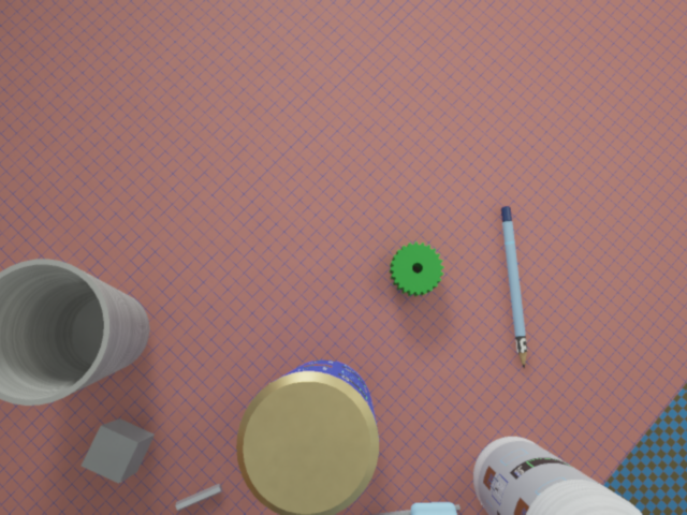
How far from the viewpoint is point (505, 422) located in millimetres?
351

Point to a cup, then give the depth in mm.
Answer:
[49,332], 344 mm

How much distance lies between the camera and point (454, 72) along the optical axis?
38.9 cm

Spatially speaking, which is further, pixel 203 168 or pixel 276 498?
pixel 203 168

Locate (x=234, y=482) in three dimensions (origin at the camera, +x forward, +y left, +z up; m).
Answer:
(0.350, 0.073, -0.152)

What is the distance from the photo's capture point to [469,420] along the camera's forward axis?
1.154 ft

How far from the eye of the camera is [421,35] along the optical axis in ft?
1.293

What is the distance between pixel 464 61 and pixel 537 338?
0.700ft

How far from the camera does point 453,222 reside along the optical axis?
1.221ft

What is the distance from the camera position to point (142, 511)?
1.147 ft

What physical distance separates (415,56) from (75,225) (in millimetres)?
281

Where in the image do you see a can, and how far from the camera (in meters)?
(309, 440), 0.235 meters

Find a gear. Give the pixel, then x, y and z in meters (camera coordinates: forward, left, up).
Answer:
[422, 263], at (0.349, -0.054, -0.004)

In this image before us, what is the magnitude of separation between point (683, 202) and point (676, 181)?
0.016m

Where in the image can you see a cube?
(117, 450)

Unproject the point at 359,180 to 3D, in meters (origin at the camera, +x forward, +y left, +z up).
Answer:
(0.379, -0.012, 0.056)

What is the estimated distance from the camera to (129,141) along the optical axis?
1.273 feet

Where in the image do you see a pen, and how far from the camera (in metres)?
(514, 283), 0.357 metres

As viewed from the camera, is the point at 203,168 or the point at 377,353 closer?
the point at 377,353

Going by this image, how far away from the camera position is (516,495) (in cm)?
26.4

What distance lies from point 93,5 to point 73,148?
0.115m
